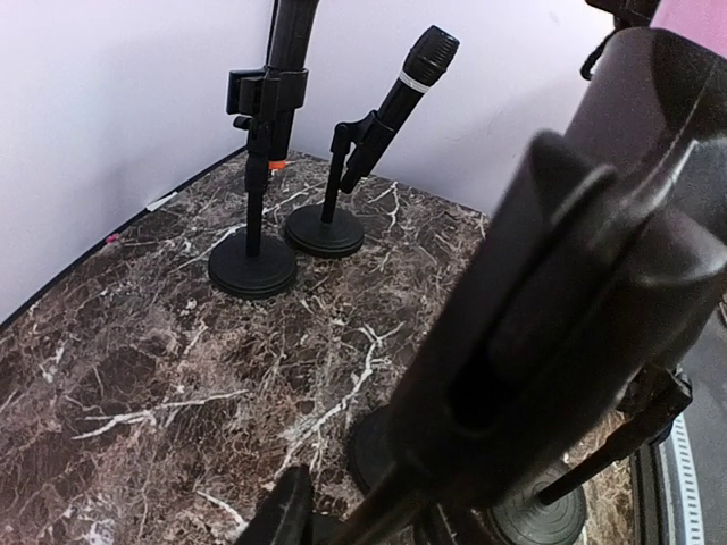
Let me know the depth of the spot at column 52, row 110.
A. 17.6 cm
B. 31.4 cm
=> B.
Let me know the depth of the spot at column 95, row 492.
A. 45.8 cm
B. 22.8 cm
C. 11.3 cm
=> B.
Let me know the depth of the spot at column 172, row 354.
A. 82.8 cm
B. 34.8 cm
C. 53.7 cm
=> B.
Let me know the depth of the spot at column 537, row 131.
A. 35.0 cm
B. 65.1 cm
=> B.
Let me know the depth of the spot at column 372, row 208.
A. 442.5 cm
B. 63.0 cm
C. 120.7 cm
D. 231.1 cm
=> B.
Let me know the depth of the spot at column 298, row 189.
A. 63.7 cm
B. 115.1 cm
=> A.
